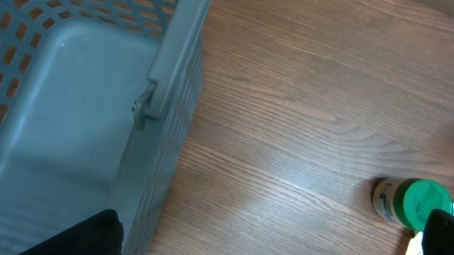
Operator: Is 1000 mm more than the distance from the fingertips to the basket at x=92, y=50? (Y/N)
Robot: Y.
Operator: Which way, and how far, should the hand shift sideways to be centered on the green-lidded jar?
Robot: Right by 156 mm.
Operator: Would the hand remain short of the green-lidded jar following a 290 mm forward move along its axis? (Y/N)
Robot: N.
